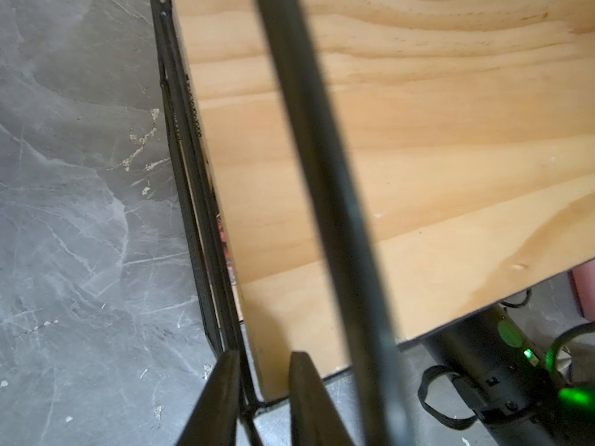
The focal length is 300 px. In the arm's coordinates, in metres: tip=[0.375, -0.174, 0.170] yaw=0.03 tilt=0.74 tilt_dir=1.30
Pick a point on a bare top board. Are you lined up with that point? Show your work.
Bare top board: at (511, 132)
Going straight down, the gripper lands at: (256, 370)
Offset right in the picture ~ 0.122 m
Offset up in the picture ~ 0.088 m
Picture right, in the arm's axes = (cos(yaw), sin(yaw)) = (cos(0.03), sin(0.03)) = (1.000, 0.030)
Picture up, in the arm's axes = (-sin(yaw), cos(yaw)) = (-0.030, 1.000)
Move = offset right * picture right + offset up * picture up = 0.122 * (1.000, 0.030) + 0.088 * (-0.030, 1.000) = (0.119, 0.092) m
Target = tip + move = (0.375, -0.174) + (0.119, 0.092) = (0.494, -0.082) m
Length of the move = sqrt(0.119**2 + 0.092**2) = 0.150 m
Lined up (within 0.02 m)? 0.150 >= 0.02, so no
